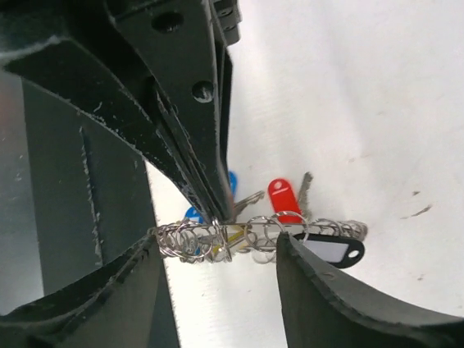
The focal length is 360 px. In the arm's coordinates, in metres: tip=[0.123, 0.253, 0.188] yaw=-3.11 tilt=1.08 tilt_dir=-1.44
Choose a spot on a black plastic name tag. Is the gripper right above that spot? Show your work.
Black plastic name tag: pixel (338, 250)
Going straight down, the gripper lands at: (233, 248)
Offset right in the image ≈ 0.057 m
Offset up in the image ≈ -0.002 m
Image right, in the arm's axes = (cos(yaw), sin(yaw)) = (cos(-3.11), sin(-3.11)) = (-1.000, -0.032)
Image up, in the arm's axes = (-sin(yaw), cos(yaw)) = (0.032, -1.000)
Move = offset right × image right + offset up × image up = 0.057 × (-1.000, -0.032) + (-0.002) × (0.032, -1.000) = (-0.057, 0.000) m
Goal = tip + move = (0.123, 0.253) + (-0.057, 0.000) = (0.066, 0.253) m
Length of the move = √((-0.057)² + 0.000²) = 0.057 m
Lined up (within 0.02 m)? 0.057 ≥ 0.02, so no
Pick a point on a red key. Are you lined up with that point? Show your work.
Red key: pixel (281, 193)
Going straight down, the gripper lands at: (233, 248)
Offset right in the image ≈ 0.026 m
Offset up in the image ≈ 0.055 m
Image right, in the arm's axes = (cos(yaw), sin(yaw)) = (cos(-3.11), sin(-3.11)) = (-1.000, -0.032)
Image up, in the arm's axes = (-sin(yaw), cos(yaw)) = (0.032, -1.000)
Move = offset right × image right + offset up × image up = 0.026 × (-1.000, -0.032) + 0.055 × (0.032, -1.000) = (-0.024, -0.056) m
Goal = tip + move = (0.123, 0.253) + (-0.024, -0.056) = (0.099, 0.197) m
Length of the move = √((-0.024)² + (-0.056)²) = 0.061 m
Lined up (within 0.02 m)? 0.061 ≥ 0.02, so no
